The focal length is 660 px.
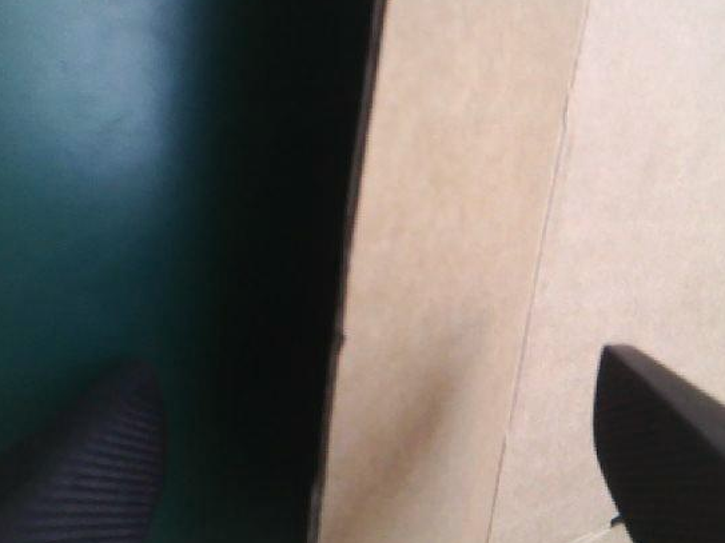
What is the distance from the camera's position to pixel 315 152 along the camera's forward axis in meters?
0.134

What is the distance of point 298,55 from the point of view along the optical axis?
12.5 cm

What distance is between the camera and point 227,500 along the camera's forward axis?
5.93 inches

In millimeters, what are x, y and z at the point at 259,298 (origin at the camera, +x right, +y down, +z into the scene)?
(-21, 5, 138)

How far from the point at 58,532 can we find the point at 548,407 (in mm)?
151

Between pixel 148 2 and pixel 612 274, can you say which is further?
pixel 612 274

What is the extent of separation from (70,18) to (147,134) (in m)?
0.022

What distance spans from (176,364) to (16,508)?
58 mm

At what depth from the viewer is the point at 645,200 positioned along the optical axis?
19.6cm

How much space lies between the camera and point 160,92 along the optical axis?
11.5cm

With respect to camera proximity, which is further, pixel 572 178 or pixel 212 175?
pixel 572 178

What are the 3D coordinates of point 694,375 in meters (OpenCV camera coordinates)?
(0.120, 0.037, 0.241)

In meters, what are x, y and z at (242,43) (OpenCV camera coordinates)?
(-0.022, -0.042, 0.120)

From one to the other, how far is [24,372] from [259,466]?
5.5 centimetres

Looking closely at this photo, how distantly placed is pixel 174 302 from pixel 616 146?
0.126 metres

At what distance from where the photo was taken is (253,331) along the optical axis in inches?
5.51

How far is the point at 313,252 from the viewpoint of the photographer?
0.462 feet

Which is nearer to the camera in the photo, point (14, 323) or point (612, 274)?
point (14, 323)

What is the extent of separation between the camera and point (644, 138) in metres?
0.187

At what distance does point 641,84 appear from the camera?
0.588 ft

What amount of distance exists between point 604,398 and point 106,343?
0.296 feet
